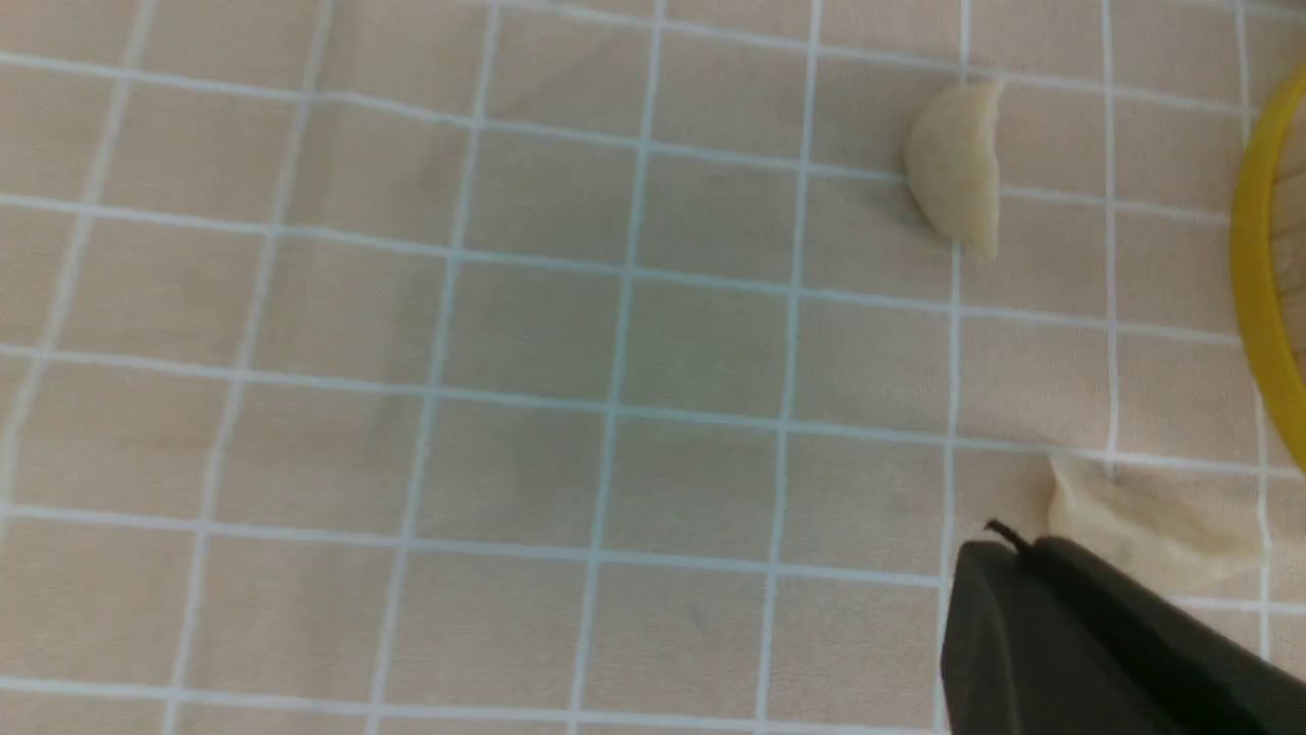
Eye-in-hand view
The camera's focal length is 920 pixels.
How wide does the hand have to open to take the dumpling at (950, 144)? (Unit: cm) 2.9 centimeters.
